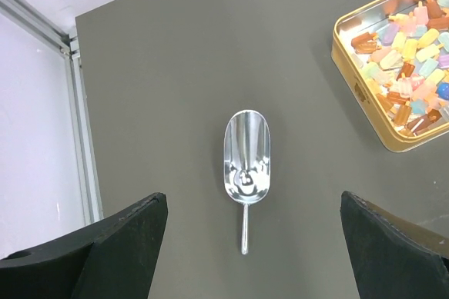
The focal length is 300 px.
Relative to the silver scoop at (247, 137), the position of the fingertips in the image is lower.
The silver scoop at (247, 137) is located 229 mm from the end effector's fingertips.
